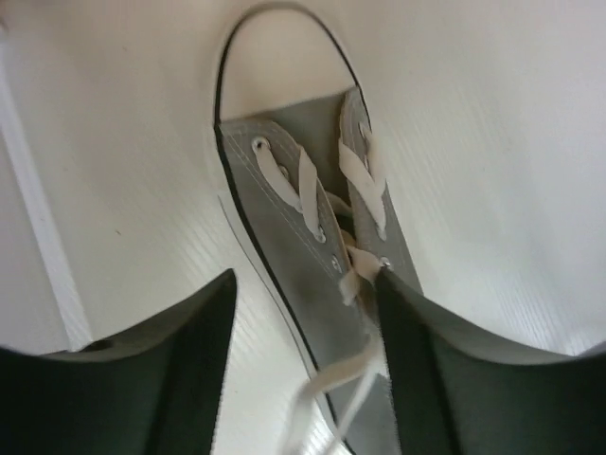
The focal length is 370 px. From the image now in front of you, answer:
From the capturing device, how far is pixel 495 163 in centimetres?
25.2

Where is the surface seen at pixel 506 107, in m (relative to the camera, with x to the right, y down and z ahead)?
(0.131, -0.080, 0.243)

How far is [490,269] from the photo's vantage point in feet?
0.898

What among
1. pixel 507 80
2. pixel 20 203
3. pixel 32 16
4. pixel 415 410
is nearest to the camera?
pixel 415 410

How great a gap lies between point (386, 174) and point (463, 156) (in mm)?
54

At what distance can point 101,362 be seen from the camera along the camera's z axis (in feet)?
0.193

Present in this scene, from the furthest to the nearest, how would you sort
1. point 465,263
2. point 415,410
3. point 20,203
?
point 465,263 > point 20,203 > point 415,410

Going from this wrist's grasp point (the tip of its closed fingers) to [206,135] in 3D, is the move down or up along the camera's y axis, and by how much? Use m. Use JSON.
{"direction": "up", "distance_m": 0.075}

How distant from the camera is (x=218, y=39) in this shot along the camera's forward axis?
208 mm

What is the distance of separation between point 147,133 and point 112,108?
2.2 cm

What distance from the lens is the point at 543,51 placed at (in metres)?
0.237

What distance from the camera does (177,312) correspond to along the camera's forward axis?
99 millimetres

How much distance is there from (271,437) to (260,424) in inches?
0.61

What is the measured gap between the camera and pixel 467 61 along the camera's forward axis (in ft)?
0.759

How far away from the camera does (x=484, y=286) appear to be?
27.7 cm

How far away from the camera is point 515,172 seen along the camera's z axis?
0.256 metres

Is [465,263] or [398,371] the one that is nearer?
[398,371]

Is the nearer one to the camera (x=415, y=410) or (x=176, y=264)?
(x=415, y=410)

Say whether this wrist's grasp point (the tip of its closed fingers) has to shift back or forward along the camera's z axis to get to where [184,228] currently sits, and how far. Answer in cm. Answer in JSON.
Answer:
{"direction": "forward", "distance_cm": 8.4}

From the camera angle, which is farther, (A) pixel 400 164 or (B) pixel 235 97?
(A) pixel 400 164

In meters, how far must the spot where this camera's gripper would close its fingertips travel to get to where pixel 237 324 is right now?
0.125

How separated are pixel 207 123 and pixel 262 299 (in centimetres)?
11.9

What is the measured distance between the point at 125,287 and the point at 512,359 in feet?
0.766

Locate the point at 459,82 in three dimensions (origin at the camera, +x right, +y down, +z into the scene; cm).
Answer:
(9.6, -9.3, 23.4)

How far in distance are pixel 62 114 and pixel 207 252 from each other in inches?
4.46

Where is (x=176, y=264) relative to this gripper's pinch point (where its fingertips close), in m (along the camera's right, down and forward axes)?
(-0.083, 0.005, 0.089)

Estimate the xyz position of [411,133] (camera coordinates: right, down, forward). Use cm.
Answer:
(6.6, -6.2, 23.8)
